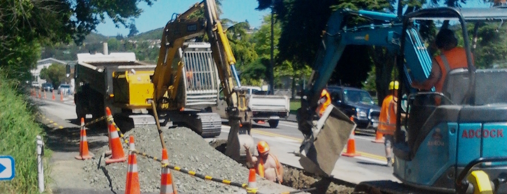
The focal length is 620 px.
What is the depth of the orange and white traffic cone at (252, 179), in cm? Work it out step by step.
Endpoints: (251, 168), (251, 193)
Physical size ~ 25.7 cm
Size in the image = 193 - 168 = 25 px
Depth = focal length * physical size / size in the image = 620 * 25.7 / 25 = 637.4 cm
